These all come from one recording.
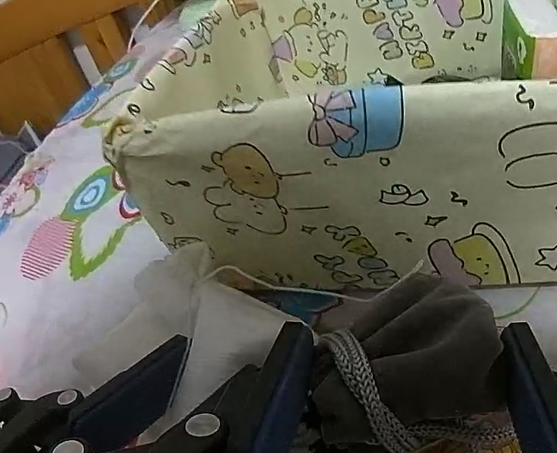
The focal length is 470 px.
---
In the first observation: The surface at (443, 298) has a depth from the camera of 0.116 m.
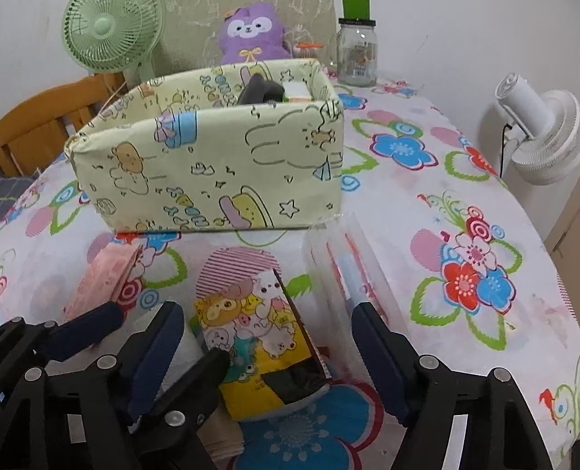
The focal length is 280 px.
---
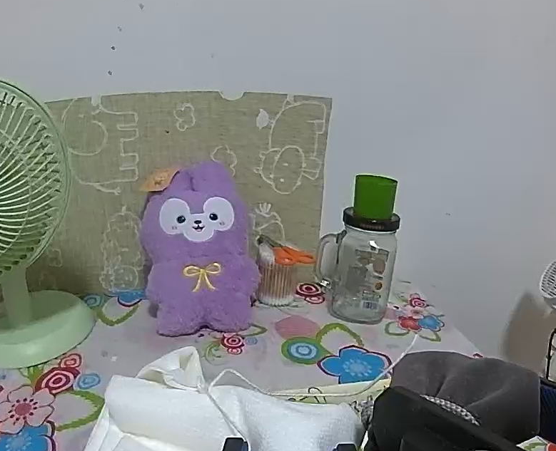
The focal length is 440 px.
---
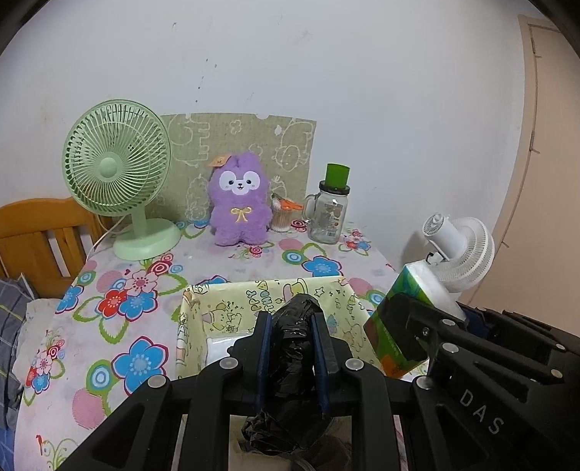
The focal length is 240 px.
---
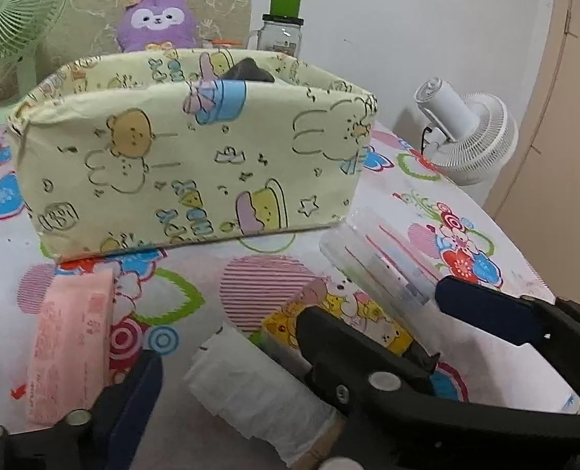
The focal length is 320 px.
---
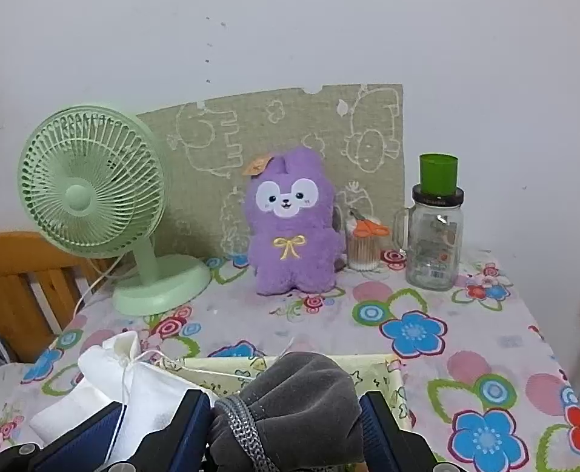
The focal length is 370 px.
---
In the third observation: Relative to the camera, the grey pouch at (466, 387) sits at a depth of 0.120 m.
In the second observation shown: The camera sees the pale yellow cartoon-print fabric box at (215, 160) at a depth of 0.160 m.
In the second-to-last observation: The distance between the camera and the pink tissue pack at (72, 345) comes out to 0.111 m.
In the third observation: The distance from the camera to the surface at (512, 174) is 0.711 m.
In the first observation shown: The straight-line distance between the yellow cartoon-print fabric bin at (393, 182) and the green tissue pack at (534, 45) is 0.094 m.
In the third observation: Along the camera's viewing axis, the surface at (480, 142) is 0.681 m out.
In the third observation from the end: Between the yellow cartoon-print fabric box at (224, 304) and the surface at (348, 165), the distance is 0.535 m.
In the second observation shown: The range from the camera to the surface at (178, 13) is 0.459 m.
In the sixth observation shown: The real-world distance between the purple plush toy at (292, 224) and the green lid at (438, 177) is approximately 0.211 m.
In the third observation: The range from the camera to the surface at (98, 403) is 0.377 m.
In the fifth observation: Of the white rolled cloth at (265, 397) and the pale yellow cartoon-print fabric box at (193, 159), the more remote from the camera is the pale yellow cartoon-print fabric box.
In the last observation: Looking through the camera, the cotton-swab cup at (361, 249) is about 0.566 m away.
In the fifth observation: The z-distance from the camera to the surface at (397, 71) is 0.735 m.
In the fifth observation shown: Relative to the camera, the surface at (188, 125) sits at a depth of 0.134 m.
